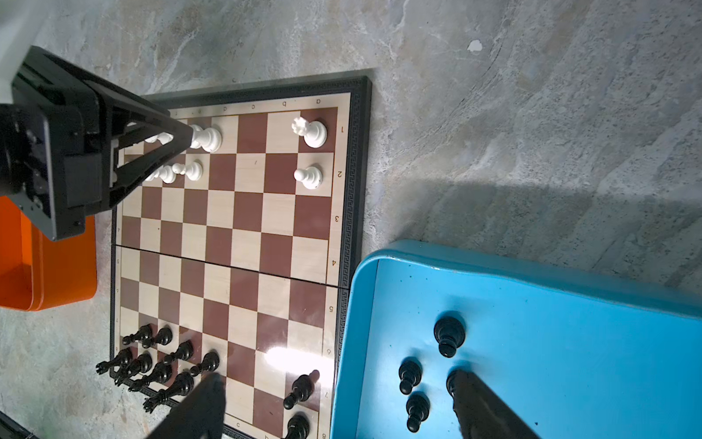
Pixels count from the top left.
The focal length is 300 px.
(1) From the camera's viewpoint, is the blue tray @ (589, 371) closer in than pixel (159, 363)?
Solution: yes
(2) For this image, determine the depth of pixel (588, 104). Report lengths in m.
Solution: 0.178 m.
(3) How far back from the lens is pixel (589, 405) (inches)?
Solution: Looks like 7.0 in.
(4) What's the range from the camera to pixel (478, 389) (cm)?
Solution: It's roughly 8.4 cm from the lens.
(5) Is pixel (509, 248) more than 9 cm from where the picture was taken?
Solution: yes
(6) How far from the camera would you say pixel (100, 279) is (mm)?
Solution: 357 mm or so.
